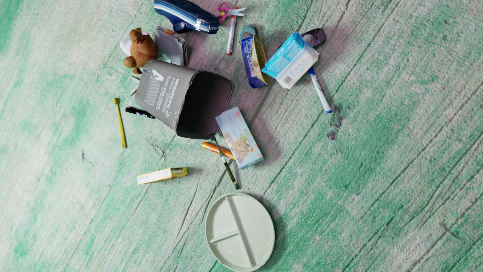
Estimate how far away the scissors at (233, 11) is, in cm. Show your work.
Edge pixels: (217, 8), (246, 8)
True span across the view ~ 8.8 cm
Span in the image = 246 - 217 = 29 px
Focal length ~ 350 px
Distance from the camera = focal length * true span / span in the image = 350 * 8.8 / 29 = 106.2 cm
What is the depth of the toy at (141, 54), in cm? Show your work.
Edge pixels: (123, 64), (151, 37)
True span across the view ~ 12.5 cm
Span in the image = sqrt((151 - 123)**2 + (64 - 37)**2) = 39 px
Distance from the camera = focal length * true span / span in the image = 350 * 12.5 / 39 = 112.2 cm
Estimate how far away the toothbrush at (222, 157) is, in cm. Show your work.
Edge pixels: (211, 134), (237, 189)
True span across the view ~ 18.3 cm
Span in the image = sqrt((237 - 211)**2 + (189 - 134)**2) = 61 px
Distance from the camera = focal length * true span / span in the image = 350 * 18.3 / 61 = 105.0 cm
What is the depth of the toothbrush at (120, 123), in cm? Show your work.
Edge pixels: (115, 97), (124, 148)
True span across the view ~ 18.6 cm
Span in the image = sqrt((124 - 115)**2 + (148 - 97)**2) = 52 px
Distance from the camera = focal length * true span / span in the image = 350 * 18.6 / 52 = 125.2 cm
